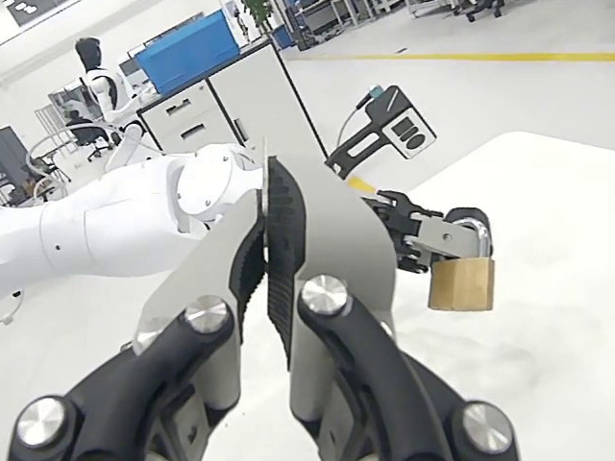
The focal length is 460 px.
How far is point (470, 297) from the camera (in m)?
0.303
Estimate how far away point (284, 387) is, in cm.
46.7
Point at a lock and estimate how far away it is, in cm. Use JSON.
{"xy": [462, 281], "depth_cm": 30.4}
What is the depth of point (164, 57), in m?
2.360
